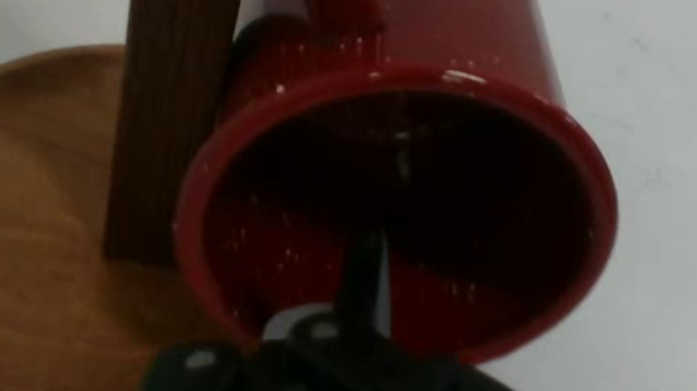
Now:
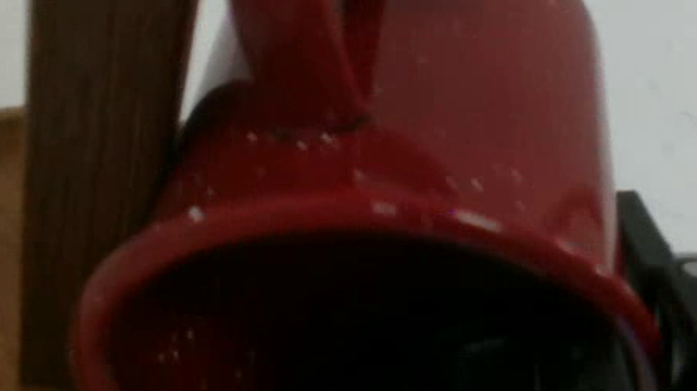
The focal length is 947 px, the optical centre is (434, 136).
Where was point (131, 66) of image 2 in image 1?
out of view
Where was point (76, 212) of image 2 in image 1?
[159, 112]
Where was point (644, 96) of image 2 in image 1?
[596, 29]
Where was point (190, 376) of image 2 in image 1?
[249, 233]
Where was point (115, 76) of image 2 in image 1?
[194, 6]
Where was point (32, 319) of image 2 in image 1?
[118, 202]
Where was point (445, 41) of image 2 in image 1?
out of view
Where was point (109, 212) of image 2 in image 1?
[184, 111]
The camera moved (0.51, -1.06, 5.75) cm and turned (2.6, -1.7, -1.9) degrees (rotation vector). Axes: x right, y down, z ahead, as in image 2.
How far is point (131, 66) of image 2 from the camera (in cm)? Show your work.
Match in image 1: out of view, so can't triangulate
Depth ≈ 14.5 cm
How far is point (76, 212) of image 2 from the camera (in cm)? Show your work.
Match in image 1: (159, 112)
Lens distortion: small
Corrected for the turn = (159, 112) rotated by (-2.6, 1.7, 1.9) degrees = (190, 146)
Parallax in x = 190 - 76 = 114 px
Pixels from centre = 190 - 434 = -244 px
Depth = (focal length × move right - pixels from centre × move ahead) / parallax = (947 × 0.51 - (-244) × 5.75) / 114 = (482.97 - (-1403)) / 114 = 1885.97 / 114 = 16.5 cm
